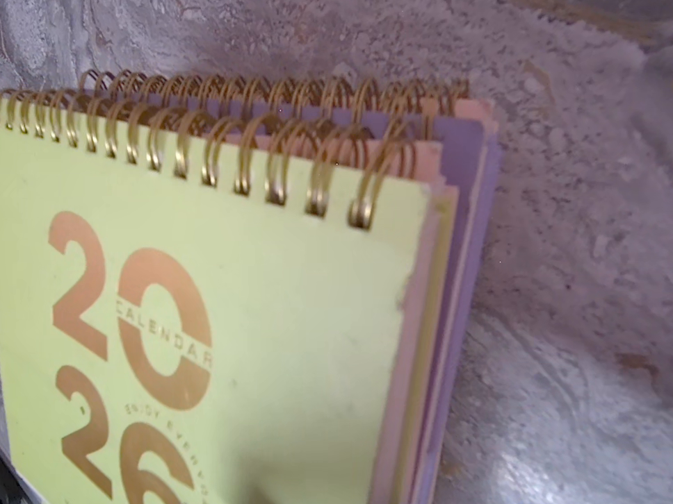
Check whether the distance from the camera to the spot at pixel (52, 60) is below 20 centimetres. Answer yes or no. No
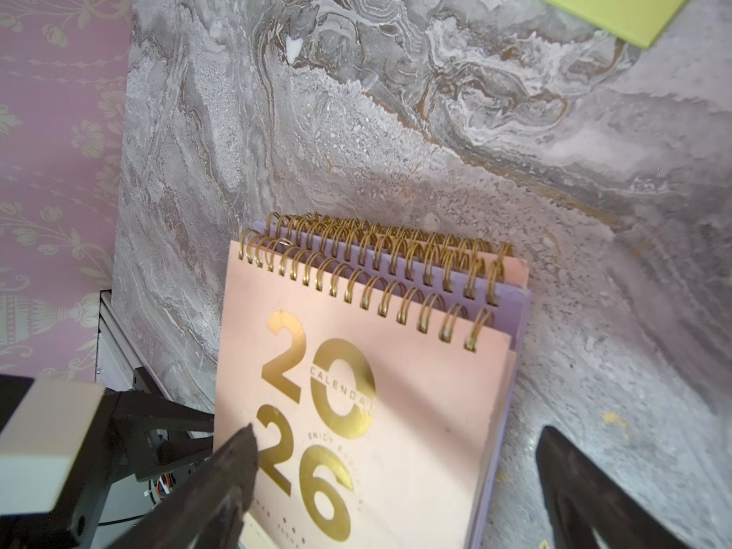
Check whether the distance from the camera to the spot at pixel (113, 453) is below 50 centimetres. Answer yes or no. Yes
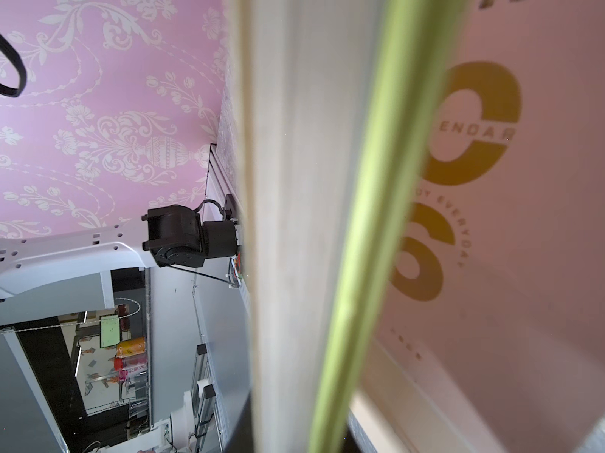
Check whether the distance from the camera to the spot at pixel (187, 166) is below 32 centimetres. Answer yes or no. No
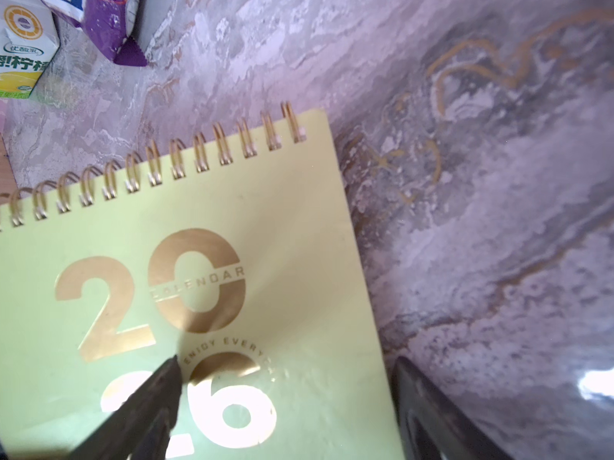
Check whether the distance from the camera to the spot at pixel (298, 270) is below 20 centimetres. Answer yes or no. Yes
